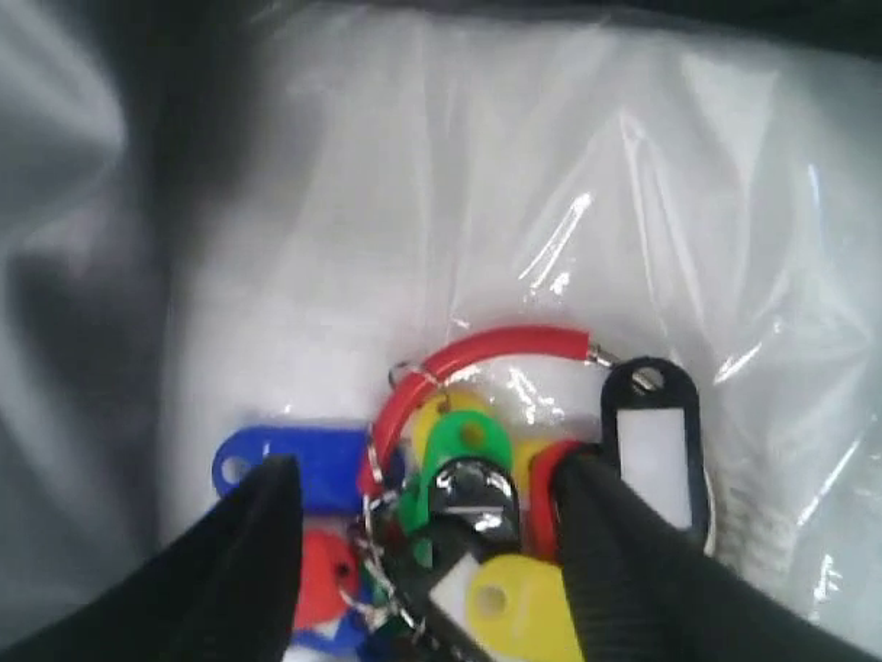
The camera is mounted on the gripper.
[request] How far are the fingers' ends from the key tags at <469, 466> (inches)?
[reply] My estimate: 1.8 inches.
